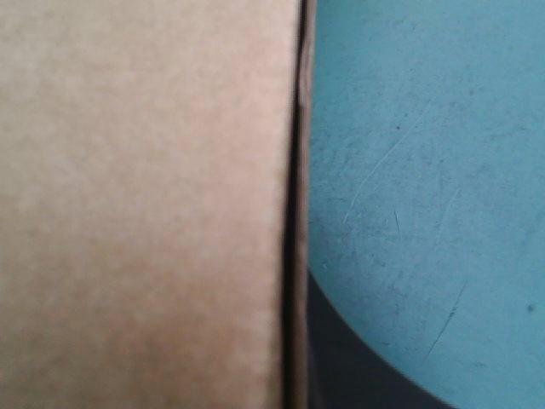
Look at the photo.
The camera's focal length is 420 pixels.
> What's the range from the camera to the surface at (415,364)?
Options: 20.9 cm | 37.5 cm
20.9 cm
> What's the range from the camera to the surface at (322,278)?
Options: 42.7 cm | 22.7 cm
22.7 cm
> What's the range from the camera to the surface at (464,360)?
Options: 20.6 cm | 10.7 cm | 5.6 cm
20.6 cm
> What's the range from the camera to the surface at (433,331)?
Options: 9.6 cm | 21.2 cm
21.2 cm
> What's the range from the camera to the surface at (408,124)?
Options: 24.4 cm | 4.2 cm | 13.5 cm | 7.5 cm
24.4 cm
